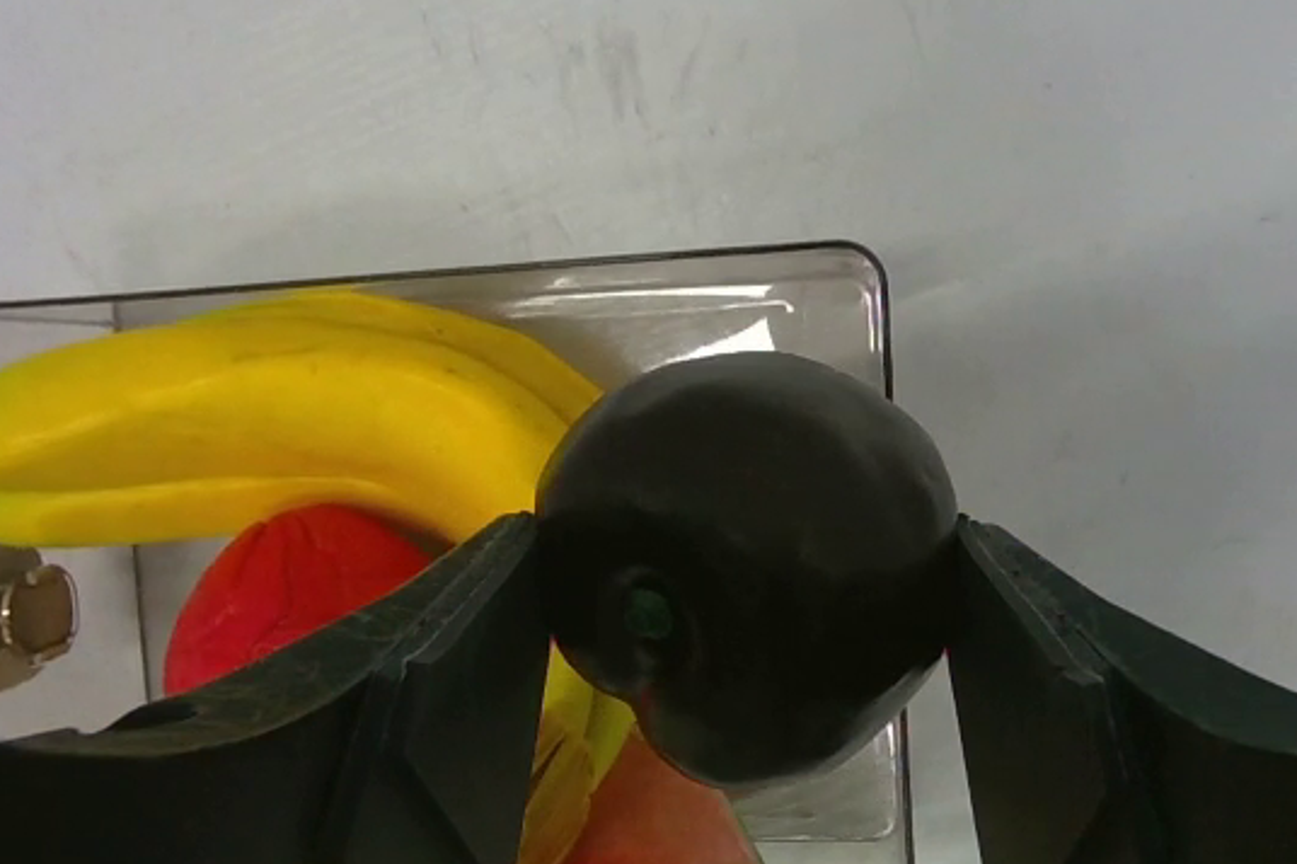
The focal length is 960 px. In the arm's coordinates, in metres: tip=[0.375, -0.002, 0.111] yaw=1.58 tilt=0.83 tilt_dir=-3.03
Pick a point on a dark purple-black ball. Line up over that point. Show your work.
Dark purple-black ball: at (746, 565)
Spot straight below the gripper: (733, 528)
Offset right in the picture ≈ 0.006 m
Offset up in the picture ≈ 0.001 m
Picture right, in the arm's axes = (cos(yaw), sin(yaw)) = (cos(1.58), sin(1.58)) = (-0.009, 1.000)
Picture up, in the arm's axes = (-sin(yaw), cos(yaw)) = (-1.000, -0.009)
Move = offset right · picture right + offset up · picture up = 0.006 · (-0.009, 1.000) + 0.001 · (-1.000, -0.009) = (-0.001, 0.006) m
New position = tip + move = (0.375, -0.002) + (-0.001, 0.006) = (0.374, 0.004) m
Distance to move = √((-0.001)² + 0.006²) = 0.006 m
Lined up to begin with (within 0.02 m)? 0.006 < 0.02, so yes
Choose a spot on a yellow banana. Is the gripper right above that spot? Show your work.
Yellow banana: at (252, 424)
Spot straight below the gripper: (733, 528)
Offset right in the picture ≈ -0.109 m
Offset up in the picture ≈ 0.012 m
Picture right, in the arm's axes = (cos(yaw), sin(yaw)) = (cos(1.58), sin(1.58)) = (-0.009, 1.000)
Picture up, in the arm's axes = (-sin(yaw), cos(yaw)) = (-1.000, -0.009)
Move = offset right · picture right + offset up · picture up = -0.109 · (-0.009, 1.000) + 0.012 · (-1.000, -0.009) = (-0.011, -0.109) m
New position = tip + move = (0.375, -0.002) + (-0.011, -0.109) = (0.364, -0.111) m
Distance to move = √((-0.011)² + (-0.109)²) = 0.110 m
Lined up (within 0.02 m)? 0.110 ≥ 0.02, so no
